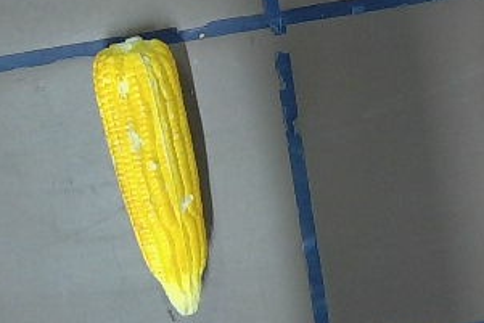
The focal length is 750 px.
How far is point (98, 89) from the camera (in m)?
0.448
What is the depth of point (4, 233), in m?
0.505
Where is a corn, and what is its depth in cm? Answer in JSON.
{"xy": [140, 98], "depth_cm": 43.8}
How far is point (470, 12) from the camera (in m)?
0.473
